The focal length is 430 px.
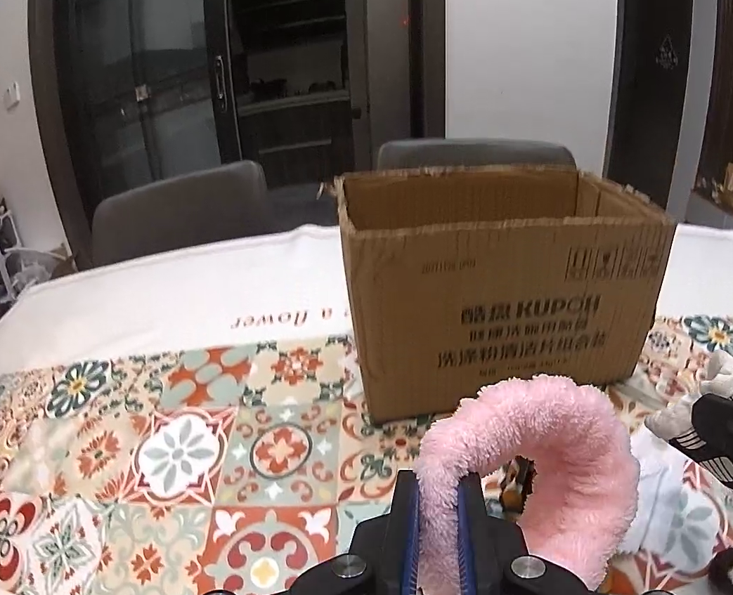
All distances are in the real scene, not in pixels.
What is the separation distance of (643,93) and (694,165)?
2.965 feet

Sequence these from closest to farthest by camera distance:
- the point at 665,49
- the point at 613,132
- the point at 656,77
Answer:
the point at 665,49 < the point at 656,77 < the point at 613,132

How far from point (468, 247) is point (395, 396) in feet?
0.395

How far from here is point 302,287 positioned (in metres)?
0.523

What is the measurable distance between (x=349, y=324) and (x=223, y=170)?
439 mm

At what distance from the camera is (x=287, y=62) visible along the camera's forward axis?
320.3 centimetres

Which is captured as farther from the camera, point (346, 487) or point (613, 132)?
point (613, 132)

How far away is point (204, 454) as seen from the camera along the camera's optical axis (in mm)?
312

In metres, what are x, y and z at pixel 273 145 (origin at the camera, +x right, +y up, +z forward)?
(-0.775, 1.234, 3.296)

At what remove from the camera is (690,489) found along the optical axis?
22.0 cm

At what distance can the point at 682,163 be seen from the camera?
2.190 meters

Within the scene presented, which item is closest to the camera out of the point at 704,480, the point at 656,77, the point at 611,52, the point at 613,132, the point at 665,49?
the point at 704,480

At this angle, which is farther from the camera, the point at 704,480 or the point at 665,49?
the point at 665,49

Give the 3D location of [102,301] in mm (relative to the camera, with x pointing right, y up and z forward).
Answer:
(-418, 14, 591)

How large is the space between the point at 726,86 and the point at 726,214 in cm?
86.5

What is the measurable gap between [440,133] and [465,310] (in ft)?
4.143

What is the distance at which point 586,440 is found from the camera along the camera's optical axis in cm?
10.8

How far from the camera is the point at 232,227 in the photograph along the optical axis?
0.724 meters

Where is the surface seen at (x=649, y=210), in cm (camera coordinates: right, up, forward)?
(21.3, 7.8, 28.0)

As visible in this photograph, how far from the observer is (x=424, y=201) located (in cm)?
37.9

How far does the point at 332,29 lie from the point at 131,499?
360.5 cm

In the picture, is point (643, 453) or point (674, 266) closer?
point (643, 453)

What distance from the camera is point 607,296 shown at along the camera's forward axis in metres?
0.272
